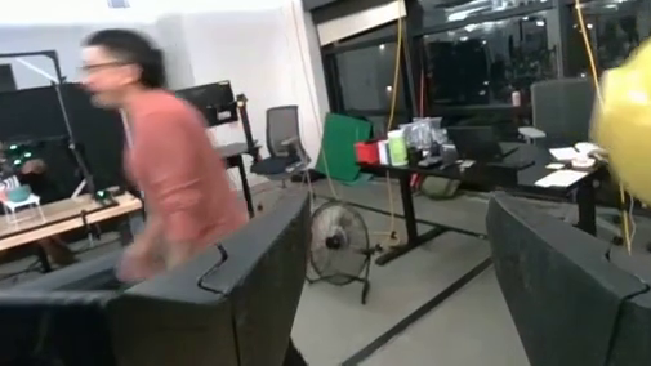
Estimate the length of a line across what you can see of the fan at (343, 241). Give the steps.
Physical span ~ 54.7 cm
Opposite edges: (333, 283), (352, 208)
Apparent span = sqrt((352 - 333)**2 + (283 - 208)**2) = 77 px
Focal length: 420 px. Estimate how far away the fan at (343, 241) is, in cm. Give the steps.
Depth = focal length * physical span / apparent span = 420 * 54.7 / 77 = 298.4 cm
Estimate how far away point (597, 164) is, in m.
2.333
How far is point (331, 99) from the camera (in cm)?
608.9
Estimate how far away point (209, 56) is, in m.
5.191
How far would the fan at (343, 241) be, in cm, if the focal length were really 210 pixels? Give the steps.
Depth = focal length * physical span / apparent span = 210 * 54.7 / 77 = 149.2 cm
